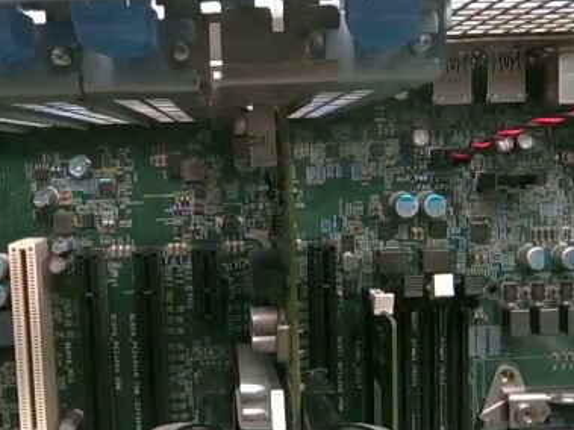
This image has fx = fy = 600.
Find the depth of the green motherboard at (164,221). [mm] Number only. 210
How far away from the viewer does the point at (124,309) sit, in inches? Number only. 8.3
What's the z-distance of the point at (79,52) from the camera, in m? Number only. 0.096
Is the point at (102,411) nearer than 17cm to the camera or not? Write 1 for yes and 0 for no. 0
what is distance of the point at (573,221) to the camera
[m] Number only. 0.223
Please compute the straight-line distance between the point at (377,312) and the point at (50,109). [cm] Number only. 12.2
